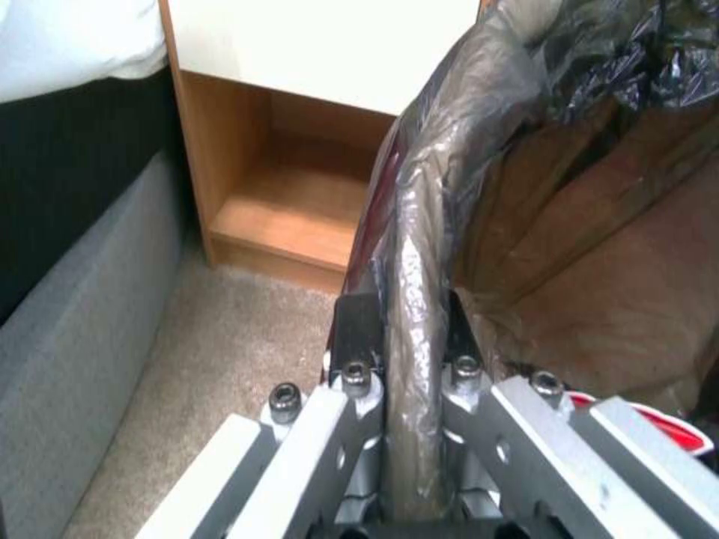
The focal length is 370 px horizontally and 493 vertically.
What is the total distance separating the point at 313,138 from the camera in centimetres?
81.8

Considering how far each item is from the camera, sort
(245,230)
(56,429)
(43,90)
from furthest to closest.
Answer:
(245,230)
(56,429)
(43,90)

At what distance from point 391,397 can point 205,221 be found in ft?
1.940

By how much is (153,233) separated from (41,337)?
200mm

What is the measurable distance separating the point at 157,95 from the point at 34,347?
0.283 meters

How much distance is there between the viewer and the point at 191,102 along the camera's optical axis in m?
0.514

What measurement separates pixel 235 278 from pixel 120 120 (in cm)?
28.3

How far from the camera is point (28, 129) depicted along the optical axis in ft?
1.065

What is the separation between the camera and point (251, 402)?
21.01 inches

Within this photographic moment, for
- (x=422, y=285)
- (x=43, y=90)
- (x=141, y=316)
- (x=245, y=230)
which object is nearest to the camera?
(x=422, y=285)

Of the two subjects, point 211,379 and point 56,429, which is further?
point 211,379

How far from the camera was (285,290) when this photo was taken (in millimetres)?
663

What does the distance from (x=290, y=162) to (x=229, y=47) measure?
1.099ft

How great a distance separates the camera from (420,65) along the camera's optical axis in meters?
0.388

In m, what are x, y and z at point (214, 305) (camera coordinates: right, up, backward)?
(-0.248, -0.043, -0.635)

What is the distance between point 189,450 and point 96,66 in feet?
1.169

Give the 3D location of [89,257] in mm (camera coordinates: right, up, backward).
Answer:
(-304, 13, -414)

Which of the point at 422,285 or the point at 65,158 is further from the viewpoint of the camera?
the point at 65,158

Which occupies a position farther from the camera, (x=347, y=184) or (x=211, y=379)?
(x=347, y=184)

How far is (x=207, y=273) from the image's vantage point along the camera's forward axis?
0.673 meters

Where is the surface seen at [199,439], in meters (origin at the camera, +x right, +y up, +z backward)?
(-0.216, -0.170, -0.499)

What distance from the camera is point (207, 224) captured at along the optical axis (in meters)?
0.630

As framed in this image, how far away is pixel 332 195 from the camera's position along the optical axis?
0.712m
